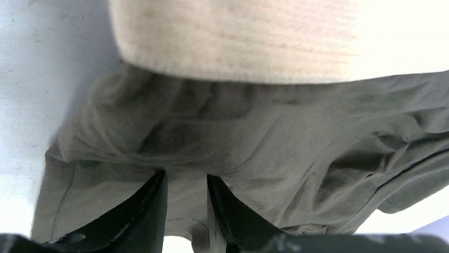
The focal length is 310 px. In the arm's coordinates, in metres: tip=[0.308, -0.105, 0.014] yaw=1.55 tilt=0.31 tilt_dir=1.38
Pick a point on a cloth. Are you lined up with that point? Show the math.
Cloth: at (316, 157)
Spot straight below the gripper: (186, 174)
Gap right in the image ≈ 0.071 m
Gap up in the image ≈ -0.009 m, ignoring height (the point only appears above the landing spot because of the viewpoint)
Image right, in the arm's axes = (cos(yaw), sin(yaw)) = (cos(1.55), sin(1.55)) = (0.021, 1.000)
Image up, in the arm's axes = (-sin(yaw), cos(yaw)) = (-1.000, 0.021)
Move = gap right × image right + gap up × image up = 0.071 × (0.021, 1.000) + (-0.009) × (-1.000, 0.021) = (0.010, 0.071) m
New position = tip + move = (0.308, -0.105) + (0.010, 0.071) = (0.318, -0.034) m
Length of the move = √(0.010² + 0.071²) = 0.072 m
Lined up (within 0.02 m)? 0.072 ≥ 0.02, so no
